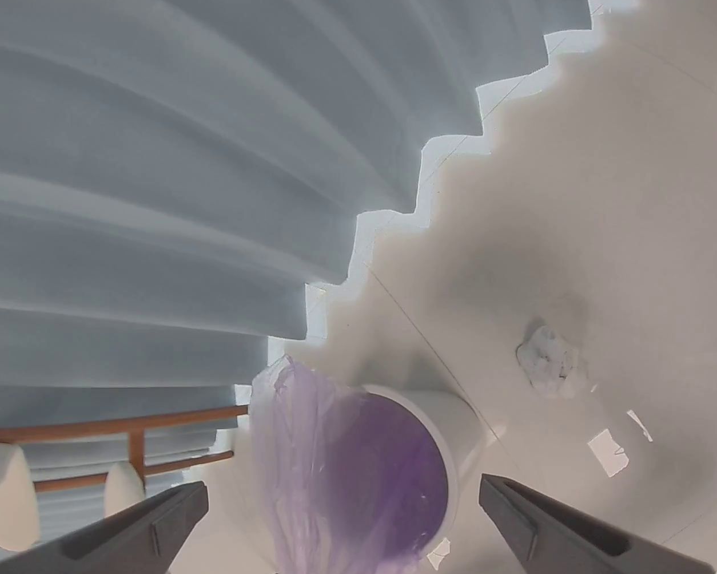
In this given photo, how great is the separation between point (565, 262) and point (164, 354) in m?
0.77

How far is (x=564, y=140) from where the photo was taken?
1.487 ft

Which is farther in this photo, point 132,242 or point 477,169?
point 477,169

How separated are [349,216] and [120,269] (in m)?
0.44

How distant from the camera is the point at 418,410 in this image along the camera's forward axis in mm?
280

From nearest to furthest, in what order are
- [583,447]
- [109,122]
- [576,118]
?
[109,122] < [583,447] < [576,118]

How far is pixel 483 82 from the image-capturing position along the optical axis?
0.49 meters

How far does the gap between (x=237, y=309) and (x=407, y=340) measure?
337 mm

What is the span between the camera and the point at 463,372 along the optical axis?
493 millimetres

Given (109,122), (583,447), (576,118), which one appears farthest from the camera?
(576,118)

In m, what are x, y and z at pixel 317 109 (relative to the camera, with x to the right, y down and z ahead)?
(-0.049, -0.225, 0.352)

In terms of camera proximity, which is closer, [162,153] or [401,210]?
[162,153]

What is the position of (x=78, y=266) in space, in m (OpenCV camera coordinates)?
(-0.404, -0.049, 0.330)

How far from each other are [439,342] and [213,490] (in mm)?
999

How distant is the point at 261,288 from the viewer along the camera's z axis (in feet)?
1.96

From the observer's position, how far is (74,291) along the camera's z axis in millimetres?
319

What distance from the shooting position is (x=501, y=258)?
1.616ft

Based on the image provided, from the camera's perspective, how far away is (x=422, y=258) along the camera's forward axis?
0.58 metres

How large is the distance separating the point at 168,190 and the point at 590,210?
0.62 meters

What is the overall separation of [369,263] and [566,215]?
0.40 meters

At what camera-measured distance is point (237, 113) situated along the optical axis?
14.08 inches

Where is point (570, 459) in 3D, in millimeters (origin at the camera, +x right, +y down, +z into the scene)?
(332, 247, 346)

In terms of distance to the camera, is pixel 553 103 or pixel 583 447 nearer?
pixel 583 447
